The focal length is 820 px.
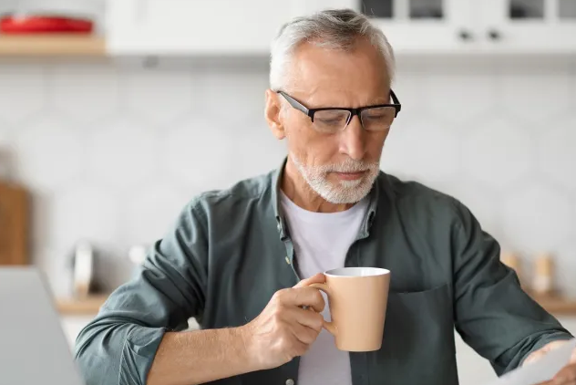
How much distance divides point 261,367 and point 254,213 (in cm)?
43

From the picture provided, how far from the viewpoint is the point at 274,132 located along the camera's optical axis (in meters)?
1.65

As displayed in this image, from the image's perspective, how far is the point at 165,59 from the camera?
2.70 meters

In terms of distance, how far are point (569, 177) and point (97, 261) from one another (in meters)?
1.67

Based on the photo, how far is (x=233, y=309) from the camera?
1527 millimetres

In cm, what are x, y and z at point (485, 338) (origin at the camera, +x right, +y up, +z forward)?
(35, -26, 147)

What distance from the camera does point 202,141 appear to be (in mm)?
2891

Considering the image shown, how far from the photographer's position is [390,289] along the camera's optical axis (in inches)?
60.1

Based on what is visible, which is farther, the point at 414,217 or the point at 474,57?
the point at 474,57

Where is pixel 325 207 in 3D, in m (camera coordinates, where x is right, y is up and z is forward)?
(0.07, -0.03, 1.62)

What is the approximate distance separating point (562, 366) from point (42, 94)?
229 cm

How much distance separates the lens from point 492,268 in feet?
4.97

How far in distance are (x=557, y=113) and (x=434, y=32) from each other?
625 mm

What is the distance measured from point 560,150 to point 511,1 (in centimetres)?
59

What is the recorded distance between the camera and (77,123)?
9.53ft

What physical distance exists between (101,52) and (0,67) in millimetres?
535

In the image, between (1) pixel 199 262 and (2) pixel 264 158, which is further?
(2) pixel 264 158

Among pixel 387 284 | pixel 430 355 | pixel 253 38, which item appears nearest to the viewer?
pixel 387 284

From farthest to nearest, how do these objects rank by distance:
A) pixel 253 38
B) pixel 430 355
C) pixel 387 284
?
pixel 253 38 > pixel 430 355 > pixel 387 284

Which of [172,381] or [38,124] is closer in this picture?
[172,381]

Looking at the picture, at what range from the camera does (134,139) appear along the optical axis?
2.90m

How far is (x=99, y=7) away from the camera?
9.50 feet

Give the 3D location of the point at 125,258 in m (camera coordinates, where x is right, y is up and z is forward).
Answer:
(-0.58, -0.23, 2.89)
